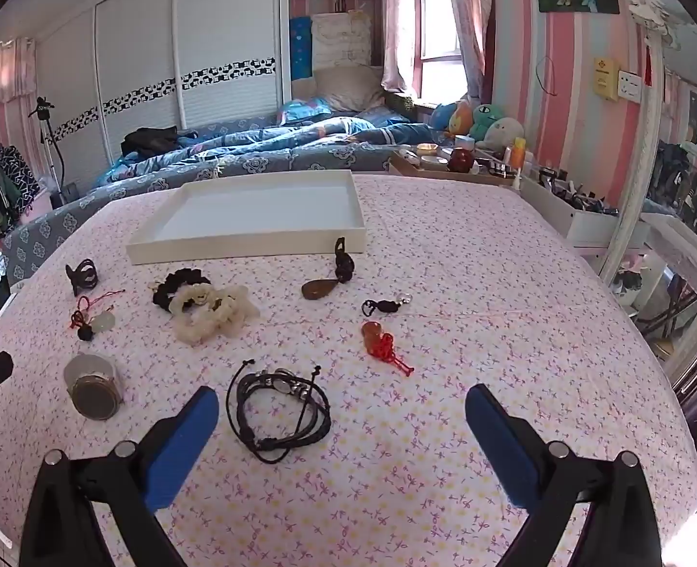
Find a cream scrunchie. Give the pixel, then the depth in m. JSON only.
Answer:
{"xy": [210, 310], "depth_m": 0.262}

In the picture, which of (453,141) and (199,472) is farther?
(453,141)

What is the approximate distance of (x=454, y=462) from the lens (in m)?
0.167

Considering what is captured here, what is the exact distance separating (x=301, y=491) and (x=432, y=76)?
8.510ft

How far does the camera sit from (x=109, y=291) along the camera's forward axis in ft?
0.988

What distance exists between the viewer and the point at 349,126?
1474mm

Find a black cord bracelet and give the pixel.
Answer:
(279, 407)

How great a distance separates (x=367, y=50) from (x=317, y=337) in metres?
2.971

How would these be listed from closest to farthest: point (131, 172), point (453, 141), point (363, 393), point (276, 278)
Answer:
1. point (363, 393)
2. point (276, 278)
3. point (453, 141)
4. point (131, 172)

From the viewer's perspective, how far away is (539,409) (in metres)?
0.193

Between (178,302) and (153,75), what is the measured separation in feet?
10.193

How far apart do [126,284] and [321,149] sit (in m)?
0.776

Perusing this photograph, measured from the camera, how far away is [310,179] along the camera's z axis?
0.535 m

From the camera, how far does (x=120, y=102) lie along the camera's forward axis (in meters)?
1.908

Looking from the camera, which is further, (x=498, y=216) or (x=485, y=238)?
(x=498, y=216)

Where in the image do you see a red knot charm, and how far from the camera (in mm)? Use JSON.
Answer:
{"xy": [385, 346], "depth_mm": 238}

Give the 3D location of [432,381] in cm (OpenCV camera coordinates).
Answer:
(6.7, 7.6, 21.9)

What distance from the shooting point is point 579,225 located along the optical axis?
1.845 feet

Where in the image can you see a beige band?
(93, 385)

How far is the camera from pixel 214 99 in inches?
86.12

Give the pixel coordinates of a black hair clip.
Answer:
[82,275]

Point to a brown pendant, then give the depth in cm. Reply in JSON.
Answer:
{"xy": [322, 285], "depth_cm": 30.7}

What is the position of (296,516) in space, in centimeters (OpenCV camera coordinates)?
(-3.1, 13.9, 13.7)
